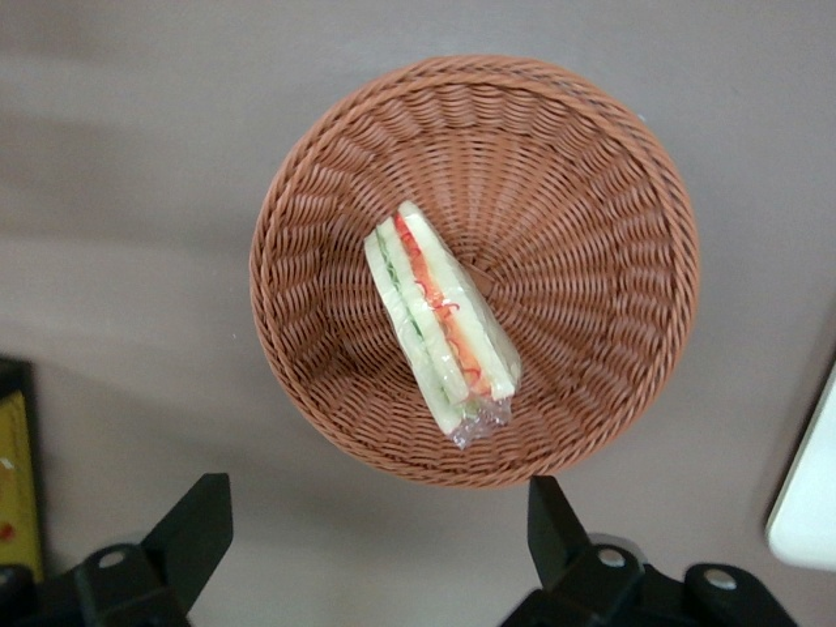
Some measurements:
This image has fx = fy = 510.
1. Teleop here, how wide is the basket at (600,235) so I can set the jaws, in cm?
about 28.8 cm
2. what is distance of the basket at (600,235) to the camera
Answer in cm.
about 35.6 cm
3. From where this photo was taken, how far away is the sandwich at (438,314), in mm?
about 300 mm
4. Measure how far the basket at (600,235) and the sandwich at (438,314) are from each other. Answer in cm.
about 14.0 cm
